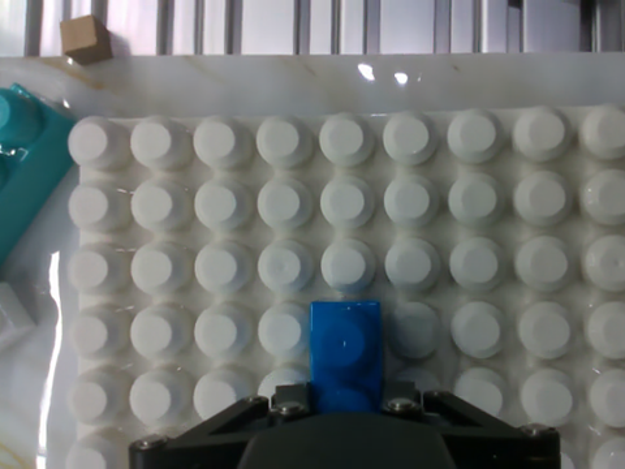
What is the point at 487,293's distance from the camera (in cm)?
28.2

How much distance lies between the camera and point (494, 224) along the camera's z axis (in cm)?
28.3

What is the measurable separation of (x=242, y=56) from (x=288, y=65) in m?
0.027

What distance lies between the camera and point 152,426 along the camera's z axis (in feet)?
0.973

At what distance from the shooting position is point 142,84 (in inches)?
13.59

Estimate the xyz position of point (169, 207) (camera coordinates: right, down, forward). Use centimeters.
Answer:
(-7.0, -1.3, 29.6)

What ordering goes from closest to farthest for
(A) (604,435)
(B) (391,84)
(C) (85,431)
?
(A) (604,435)
(C) (85,431)
(B) (391,84)

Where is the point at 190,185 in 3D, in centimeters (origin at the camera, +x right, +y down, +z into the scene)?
(-6.2, -2.5, 30.4)

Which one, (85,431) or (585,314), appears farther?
(85,431)

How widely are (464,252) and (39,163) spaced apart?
224 millimetres

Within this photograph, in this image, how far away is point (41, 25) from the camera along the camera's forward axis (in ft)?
1.172

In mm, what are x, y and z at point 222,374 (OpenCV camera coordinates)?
(-44, 69, 294)

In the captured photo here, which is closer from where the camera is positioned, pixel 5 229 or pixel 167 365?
pixel 167 365

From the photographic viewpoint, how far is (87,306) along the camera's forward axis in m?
0.309

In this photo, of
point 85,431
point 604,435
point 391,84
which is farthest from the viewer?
point 391,84

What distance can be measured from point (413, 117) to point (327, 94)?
6.8 centimetres

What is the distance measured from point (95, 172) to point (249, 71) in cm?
10.1

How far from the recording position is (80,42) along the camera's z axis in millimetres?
331

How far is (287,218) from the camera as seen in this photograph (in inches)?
11.35

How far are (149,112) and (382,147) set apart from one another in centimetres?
14.1

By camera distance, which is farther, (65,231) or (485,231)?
(65,231)

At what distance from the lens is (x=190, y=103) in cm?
34.1

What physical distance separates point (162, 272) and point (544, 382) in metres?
0.191
